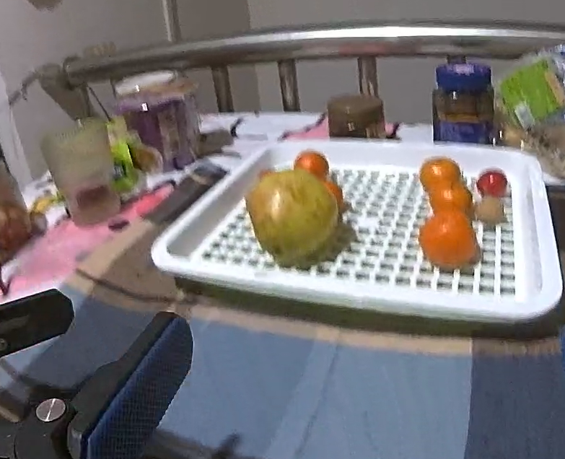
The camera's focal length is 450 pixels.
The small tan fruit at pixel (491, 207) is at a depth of 35.1 cm.
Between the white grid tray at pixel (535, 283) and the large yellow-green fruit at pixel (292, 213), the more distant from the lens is the large yellow-green fruit.
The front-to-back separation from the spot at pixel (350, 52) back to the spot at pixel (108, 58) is 21.9 cm.
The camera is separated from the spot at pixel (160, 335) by 10.4 cm.
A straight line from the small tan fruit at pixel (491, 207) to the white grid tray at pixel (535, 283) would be 10.0 cm long.
